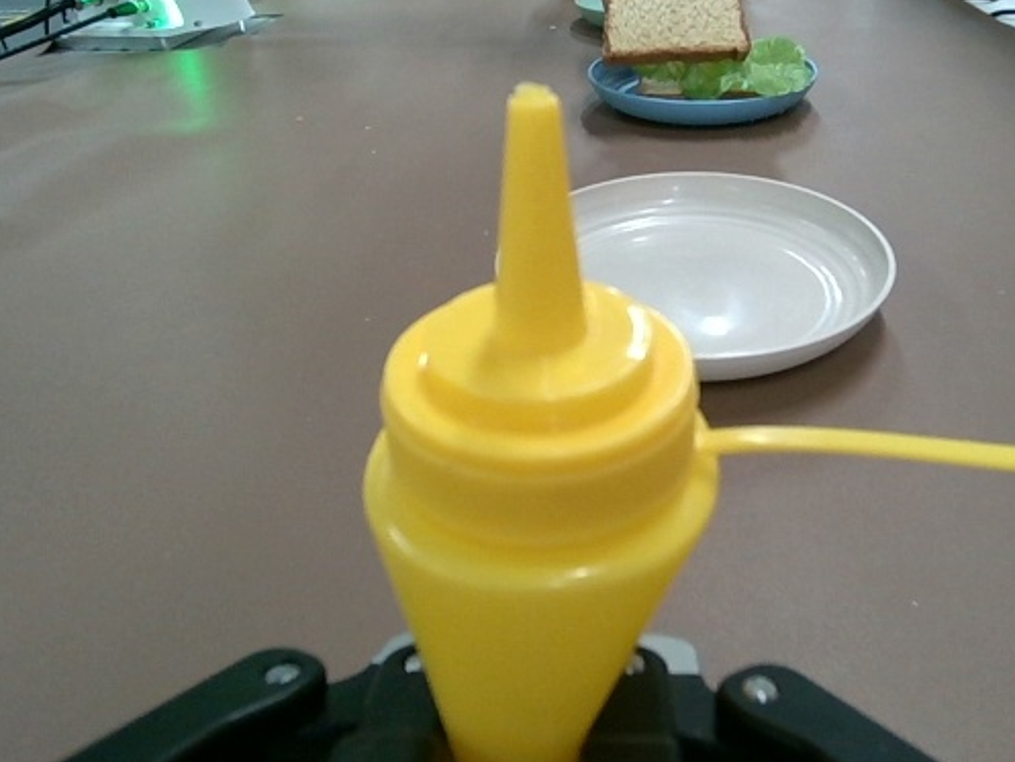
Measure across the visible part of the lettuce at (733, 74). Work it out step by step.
Real size ≈ 12.4 cm
Edge pixels: (667, 89), (805, 59)
Size in pixels = √((805 - 667)² + (89 - 59)²) = 141 px
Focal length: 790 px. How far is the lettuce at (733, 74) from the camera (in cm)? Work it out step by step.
Depth = focal length × real size / size in pixels = 790 × 12.4 / 141 = 69.5 cm
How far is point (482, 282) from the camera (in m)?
0.435
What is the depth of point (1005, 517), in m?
0.280
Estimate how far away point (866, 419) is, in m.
0.328
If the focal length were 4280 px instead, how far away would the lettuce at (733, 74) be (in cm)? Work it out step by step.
Depth = focal length × real size / size in pixels = 4280 × 12.4 / 141 = 376.4 cm
